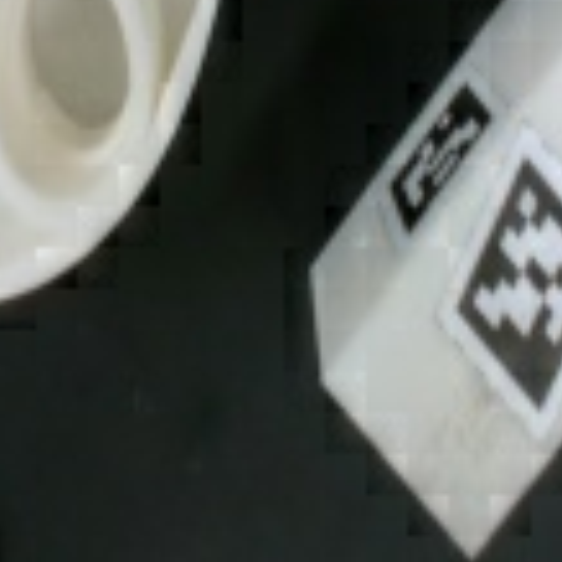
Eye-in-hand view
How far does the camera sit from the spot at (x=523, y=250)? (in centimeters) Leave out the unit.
14.8
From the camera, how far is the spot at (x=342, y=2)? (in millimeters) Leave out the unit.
173
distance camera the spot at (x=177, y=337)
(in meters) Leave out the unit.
0.187
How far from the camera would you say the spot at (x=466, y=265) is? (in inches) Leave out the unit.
5.8
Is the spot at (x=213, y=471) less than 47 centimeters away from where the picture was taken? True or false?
true
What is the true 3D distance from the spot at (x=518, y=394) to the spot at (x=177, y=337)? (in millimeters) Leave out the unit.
76
